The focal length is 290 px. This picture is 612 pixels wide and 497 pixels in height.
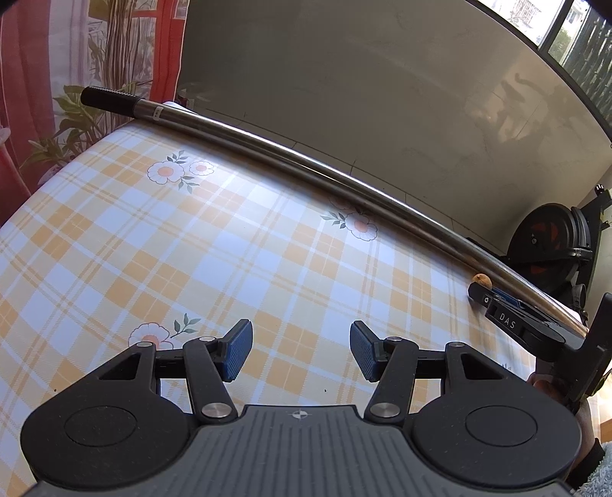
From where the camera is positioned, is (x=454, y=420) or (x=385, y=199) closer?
(x=454, y=420)

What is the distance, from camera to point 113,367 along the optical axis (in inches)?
2.86

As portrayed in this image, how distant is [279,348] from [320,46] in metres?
1.22

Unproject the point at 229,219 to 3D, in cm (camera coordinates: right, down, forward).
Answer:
(-6.4, -3.5, 24.9)

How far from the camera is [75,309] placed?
15.5 cm

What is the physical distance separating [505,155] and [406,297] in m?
1.25

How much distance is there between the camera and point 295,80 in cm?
109.5

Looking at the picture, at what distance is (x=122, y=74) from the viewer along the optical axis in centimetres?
47.0

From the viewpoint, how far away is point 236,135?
0.30 metres

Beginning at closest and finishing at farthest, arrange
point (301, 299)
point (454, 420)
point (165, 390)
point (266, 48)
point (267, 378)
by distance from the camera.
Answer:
point (454, 420) → point (165, 390) → point (267, 378) → point (301, 299) → point (266, 48)

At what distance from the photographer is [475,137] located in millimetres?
1020

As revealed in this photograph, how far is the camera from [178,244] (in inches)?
8.55

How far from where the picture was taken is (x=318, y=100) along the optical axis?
44.90 inches

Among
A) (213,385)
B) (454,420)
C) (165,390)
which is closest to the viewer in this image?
(454,420)

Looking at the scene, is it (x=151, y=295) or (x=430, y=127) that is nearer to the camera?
(x=151, y=295)

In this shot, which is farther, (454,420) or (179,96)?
(179,96)

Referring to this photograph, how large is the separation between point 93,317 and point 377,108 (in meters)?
1.26

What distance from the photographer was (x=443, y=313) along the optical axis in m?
0.26

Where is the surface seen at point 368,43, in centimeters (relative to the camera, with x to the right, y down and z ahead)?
(27.6, -86.7, 89.1)

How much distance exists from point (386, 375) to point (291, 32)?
1308 mm

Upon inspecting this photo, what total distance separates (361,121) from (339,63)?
0.28 m

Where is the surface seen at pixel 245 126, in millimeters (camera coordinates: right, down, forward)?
(-268, -646, 1279)

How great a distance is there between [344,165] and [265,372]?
1265mm
